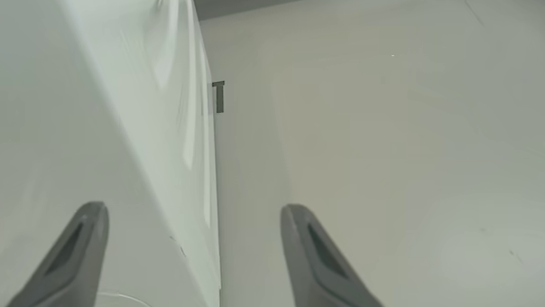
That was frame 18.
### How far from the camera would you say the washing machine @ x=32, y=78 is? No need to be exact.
approx. 0.19 metres

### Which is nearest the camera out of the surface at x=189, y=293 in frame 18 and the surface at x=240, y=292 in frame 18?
the surface at x=189, y=293 in frame 18

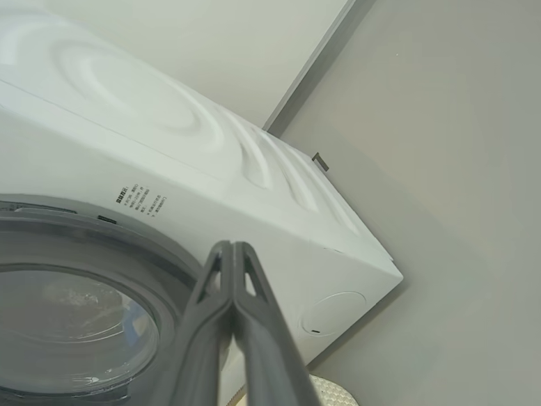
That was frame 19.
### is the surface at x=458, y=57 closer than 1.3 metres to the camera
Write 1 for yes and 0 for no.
1

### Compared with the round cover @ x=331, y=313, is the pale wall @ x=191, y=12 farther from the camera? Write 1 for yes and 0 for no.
1

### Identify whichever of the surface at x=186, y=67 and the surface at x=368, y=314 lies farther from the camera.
the surface at x=186, y=67

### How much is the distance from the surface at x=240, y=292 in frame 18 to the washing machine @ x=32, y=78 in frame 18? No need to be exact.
approx. 0.35 metres

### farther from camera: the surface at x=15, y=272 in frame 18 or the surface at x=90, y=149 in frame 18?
the surface at x=15, y=272 in frame 18

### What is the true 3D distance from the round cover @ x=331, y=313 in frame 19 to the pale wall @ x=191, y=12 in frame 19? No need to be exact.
approx. 0.68 metres

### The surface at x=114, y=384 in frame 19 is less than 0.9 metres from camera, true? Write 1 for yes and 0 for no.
1

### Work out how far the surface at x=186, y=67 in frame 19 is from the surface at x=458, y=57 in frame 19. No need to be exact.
approx. 0.55 metres

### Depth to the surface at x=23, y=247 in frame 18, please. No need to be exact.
approx. 0.28 metres

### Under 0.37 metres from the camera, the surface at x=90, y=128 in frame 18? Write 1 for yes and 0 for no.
1

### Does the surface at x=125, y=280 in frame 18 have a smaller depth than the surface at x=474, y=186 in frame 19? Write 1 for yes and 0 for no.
1

